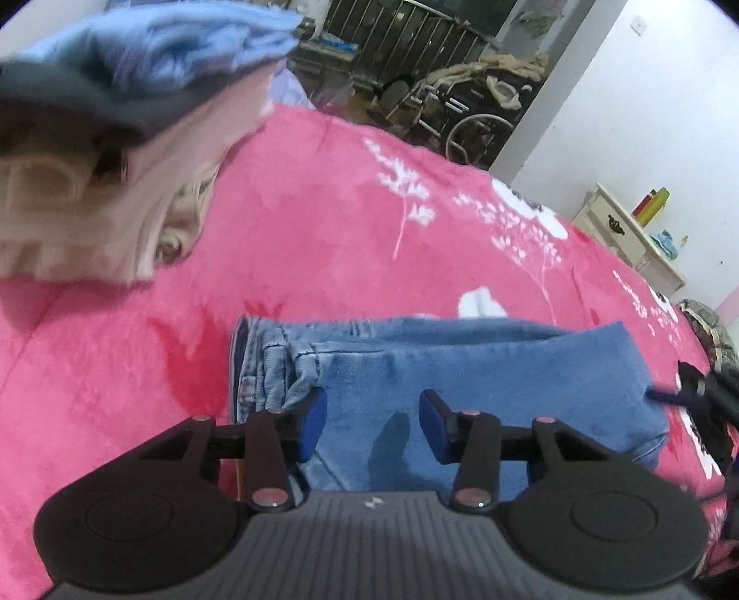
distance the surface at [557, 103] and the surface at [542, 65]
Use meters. Around 0.531 m.
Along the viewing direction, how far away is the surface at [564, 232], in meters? It's about 0.597 m away.
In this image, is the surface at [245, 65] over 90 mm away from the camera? Yes.
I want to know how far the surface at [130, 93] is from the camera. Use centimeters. The camera is 9.1 cm from the surface at [130, 93].
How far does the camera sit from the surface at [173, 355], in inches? About 6.8 in.
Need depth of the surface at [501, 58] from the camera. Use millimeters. Looks like 1425 mm.
